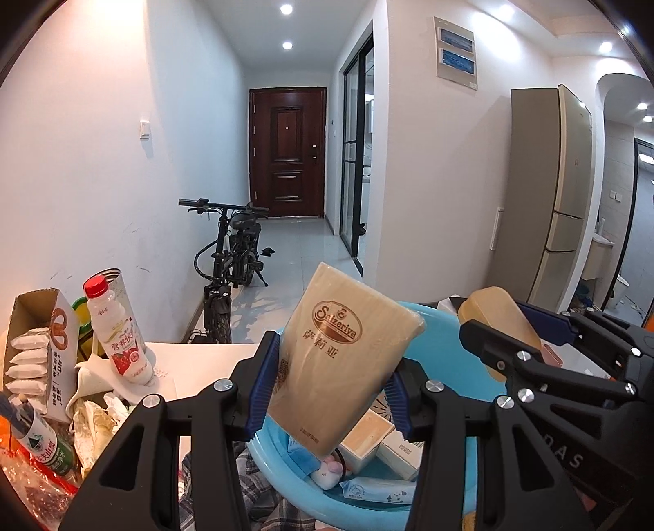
the tan Saizeriya napkin pack seen at <343, 360>/the strawberry milk bottle seen at <117, 331> closer to camera: tan Saizeriya napkin pack
true distance the strawberry milk bottle seen at <117, 331> to the tan Saizeriya napkin pack seen at <343, 360> (centimetres): 35.3
nearer to lens (pixel <299, 241> / the blue basin seen at <450, 339>): blue basin seen at <450, 339>
